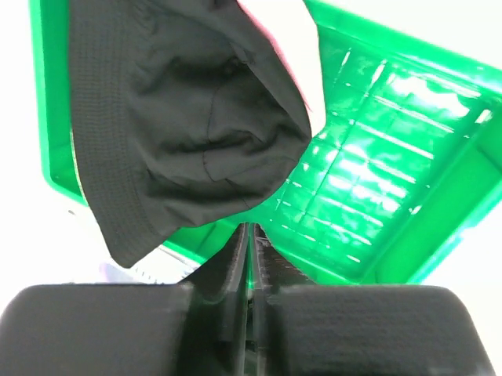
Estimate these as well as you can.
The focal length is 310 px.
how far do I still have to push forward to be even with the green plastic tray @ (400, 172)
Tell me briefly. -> 4.0 inches or so.
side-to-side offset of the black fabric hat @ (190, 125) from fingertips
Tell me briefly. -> From here, 1.8 inches to the left.
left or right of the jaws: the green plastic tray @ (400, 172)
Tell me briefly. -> Should be right.
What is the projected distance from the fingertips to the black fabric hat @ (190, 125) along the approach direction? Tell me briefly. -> Estimated 4.3 inches.
